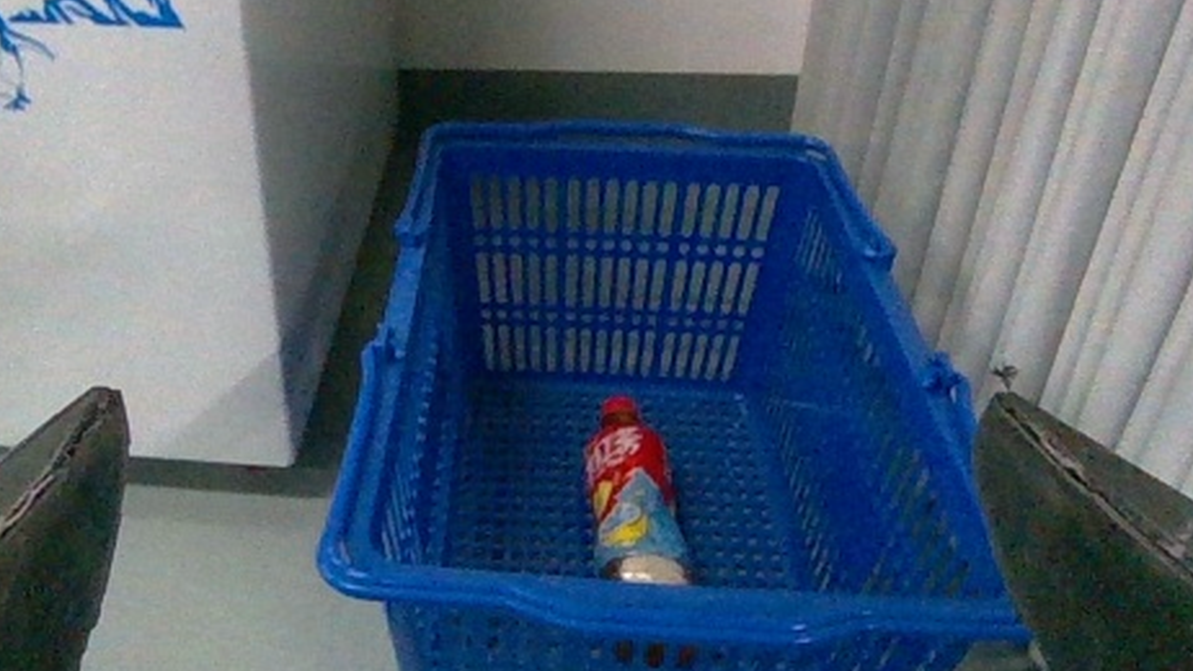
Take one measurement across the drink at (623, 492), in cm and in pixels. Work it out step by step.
Real span ≈ 6.0 cm
Edges: (589, 497), (671, 487)
Span in the image = √((671 - 589)² + (497 - 487)²) = 83 px
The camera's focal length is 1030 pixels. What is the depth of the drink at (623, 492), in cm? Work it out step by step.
Depth = focal length · real span / span in the image = 1030 · 6.0 / 83 = 74.5 cm
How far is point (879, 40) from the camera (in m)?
0.974
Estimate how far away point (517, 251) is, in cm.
84.7
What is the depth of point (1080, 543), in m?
0.084
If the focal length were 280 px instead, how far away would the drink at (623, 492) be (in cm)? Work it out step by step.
Depth = focal length · real span / span in the image = 280 · 6.0 / 83 = 20.2 cm
